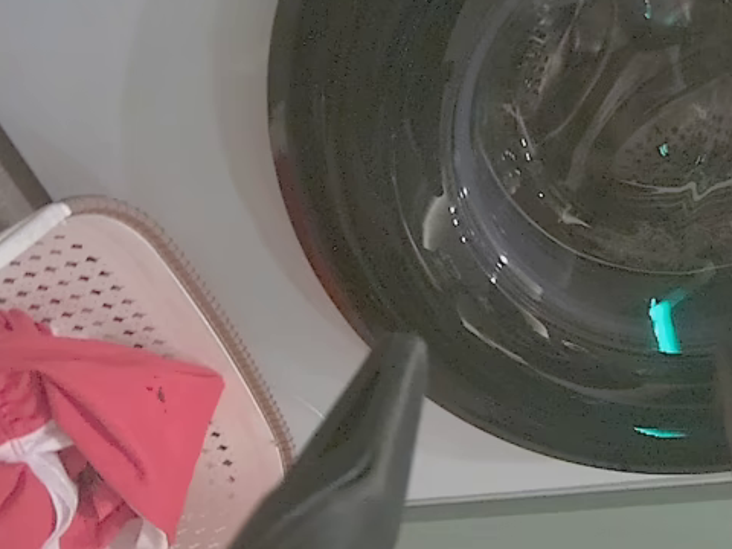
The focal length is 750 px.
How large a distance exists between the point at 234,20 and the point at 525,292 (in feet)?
0.854

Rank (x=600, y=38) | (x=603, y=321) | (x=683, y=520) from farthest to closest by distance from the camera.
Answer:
1. (x=683, y=520)
2. (x=603, y=321)
3. (x=600, y=38)

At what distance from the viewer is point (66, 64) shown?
562 mm

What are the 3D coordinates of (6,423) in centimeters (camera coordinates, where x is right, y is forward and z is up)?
(-20.3, 51.4, -8.7)

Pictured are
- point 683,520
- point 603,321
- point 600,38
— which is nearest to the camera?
point 600,38

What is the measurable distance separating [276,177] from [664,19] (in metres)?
0.281

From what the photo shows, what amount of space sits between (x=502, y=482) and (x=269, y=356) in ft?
0.754

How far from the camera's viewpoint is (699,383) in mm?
509

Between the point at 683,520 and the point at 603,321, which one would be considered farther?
the point at 683,520

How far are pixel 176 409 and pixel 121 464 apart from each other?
0.045 meters

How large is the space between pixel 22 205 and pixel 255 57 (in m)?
0.246

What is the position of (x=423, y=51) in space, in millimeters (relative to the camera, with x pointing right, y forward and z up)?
(32, 447, 130)

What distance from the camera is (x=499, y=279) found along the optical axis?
54.4cm

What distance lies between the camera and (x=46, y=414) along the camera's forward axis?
1.719ft

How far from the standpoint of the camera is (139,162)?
590 mm

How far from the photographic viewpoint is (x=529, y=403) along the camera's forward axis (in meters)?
0.558

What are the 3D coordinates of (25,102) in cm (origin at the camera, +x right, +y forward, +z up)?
(-22.6, 59.4, 11.8)

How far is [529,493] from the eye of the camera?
721 mm

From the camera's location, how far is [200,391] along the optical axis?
582 mm

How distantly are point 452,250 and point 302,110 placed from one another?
5.24 inches

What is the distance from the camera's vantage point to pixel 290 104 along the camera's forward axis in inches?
18.66
